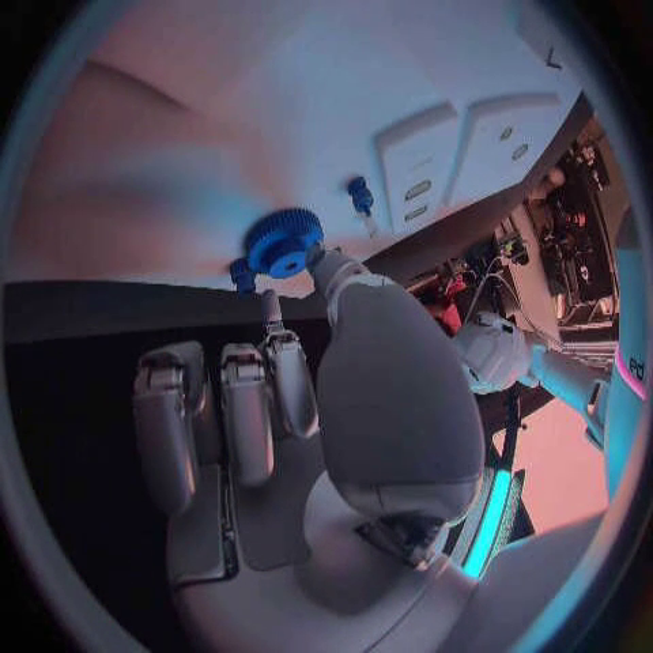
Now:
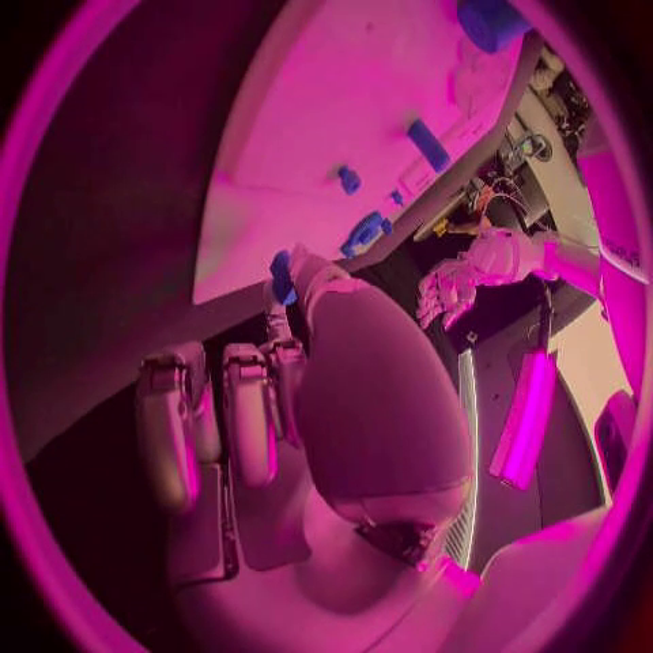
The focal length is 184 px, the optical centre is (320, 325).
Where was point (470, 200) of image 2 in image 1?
[441, 285]
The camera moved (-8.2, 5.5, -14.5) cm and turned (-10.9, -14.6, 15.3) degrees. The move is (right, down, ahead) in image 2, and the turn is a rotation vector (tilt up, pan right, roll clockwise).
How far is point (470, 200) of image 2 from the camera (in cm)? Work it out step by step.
In image 1: (441, 285)
Lens distortion: too large to triangulate
Estimated depth: about 106.3 cm
